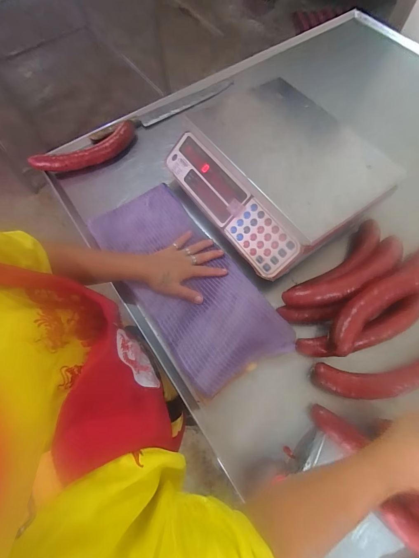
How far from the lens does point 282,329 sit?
463 millimetres

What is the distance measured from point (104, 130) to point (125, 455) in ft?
2.31

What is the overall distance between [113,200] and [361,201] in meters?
0.53

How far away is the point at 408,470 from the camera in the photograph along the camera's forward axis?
0.949 ft

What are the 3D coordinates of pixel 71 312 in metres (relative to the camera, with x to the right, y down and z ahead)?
(-0.134, 0.033, 0.259)

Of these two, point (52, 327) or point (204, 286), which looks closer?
point (52, 327)

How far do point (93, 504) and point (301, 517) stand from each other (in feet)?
0.74

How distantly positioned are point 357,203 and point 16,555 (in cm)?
54.8

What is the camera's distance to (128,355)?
1.043 ft

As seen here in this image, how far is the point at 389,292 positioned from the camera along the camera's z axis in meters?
0.43

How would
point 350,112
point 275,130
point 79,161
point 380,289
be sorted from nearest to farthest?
point 380,289 < point 275,130 < point 79,161 < point 350,112

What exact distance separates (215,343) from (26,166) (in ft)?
5.63

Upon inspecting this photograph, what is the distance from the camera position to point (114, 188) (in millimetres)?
637

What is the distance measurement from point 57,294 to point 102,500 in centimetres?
18.0

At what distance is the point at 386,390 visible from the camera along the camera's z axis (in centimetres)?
41.0

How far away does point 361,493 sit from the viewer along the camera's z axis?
0.920 ft

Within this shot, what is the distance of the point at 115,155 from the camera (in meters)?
0.64

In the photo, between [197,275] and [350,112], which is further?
[350,112]

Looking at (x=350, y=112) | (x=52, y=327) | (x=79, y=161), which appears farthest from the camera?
(x=350, y=112)

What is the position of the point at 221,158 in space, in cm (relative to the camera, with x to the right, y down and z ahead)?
(2.3, -23.2, 51.4)

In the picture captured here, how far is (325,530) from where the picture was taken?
26.6cm

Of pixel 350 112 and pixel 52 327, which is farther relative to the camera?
pixel 350 112

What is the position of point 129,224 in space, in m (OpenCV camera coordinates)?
(-0.167, -0.114, 0.556)
